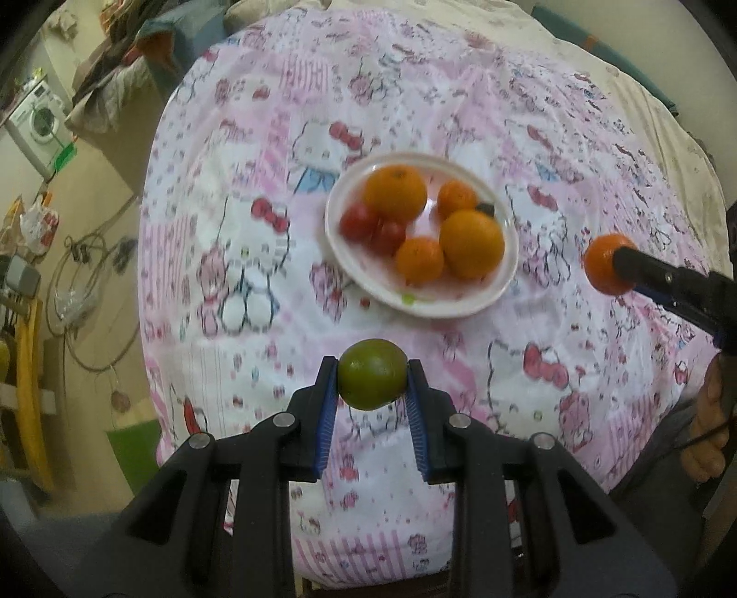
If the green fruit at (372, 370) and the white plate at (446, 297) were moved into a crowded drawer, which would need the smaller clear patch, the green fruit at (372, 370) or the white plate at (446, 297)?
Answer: the green fruit
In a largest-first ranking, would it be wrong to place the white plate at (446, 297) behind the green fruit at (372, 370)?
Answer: yes
